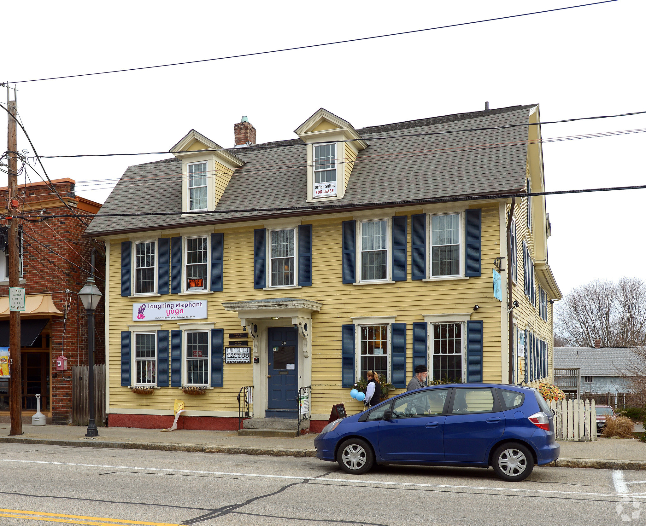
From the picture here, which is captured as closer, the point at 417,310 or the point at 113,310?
the point at 417,310

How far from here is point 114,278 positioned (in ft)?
62.8

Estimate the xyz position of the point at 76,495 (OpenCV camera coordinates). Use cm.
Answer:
(-334, 317, 861)

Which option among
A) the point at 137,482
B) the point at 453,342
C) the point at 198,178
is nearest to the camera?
the point at 137,482

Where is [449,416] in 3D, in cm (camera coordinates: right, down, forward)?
(201, 245, 1011)

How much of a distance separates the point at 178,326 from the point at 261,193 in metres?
4.48

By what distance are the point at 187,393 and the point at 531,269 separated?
39.0 feet

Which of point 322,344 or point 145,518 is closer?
point 145,518

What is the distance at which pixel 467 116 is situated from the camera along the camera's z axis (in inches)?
796

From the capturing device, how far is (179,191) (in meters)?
19.4

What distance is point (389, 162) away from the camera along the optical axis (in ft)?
56.1

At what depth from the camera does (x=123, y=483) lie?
31.6ft

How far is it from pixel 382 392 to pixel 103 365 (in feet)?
30.0

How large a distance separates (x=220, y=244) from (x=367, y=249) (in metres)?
4.32

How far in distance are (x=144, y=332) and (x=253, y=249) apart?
428 cm

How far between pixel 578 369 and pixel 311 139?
2571cm

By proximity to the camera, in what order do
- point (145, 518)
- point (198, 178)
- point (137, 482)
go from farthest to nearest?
1. point (198, 178)
2. point (137, 482)
3. point (145, 518)

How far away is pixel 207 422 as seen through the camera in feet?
57.5

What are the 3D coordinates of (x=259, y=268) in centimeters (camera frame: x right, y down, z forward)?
(-174, 15, 1727)

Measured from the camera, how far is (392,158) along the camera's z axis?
56.5ft

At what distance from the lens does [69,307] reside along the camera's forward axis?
19453 mm

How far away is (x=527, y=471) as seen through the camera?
31.7ft

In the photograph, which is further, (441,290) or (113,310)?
(113,310)
